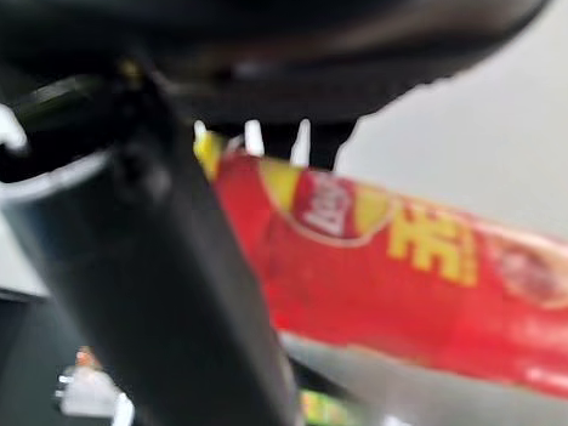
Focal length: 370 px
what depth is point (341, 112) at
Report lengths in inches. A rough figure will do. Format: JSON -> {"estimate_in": 3}
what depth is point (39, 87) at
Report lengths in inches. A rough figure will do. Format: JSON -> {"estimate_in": 2}
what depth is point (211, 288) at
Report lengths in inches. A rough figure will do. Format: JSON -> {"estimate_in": 3}
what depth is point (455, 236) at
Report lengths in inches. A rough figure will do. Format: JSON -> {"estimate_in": 5}
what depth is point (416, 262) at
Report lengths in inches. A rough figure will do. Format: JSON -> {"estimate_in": 5}
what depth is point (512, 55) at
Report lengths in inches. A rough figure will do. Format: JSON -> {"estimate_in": 12}
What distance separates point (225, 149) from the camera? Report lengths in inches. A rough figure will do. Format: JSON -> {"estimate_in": 5}
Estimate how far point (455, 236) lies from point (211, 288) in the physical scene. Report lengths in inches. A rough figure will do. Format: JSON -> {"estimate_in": 4}
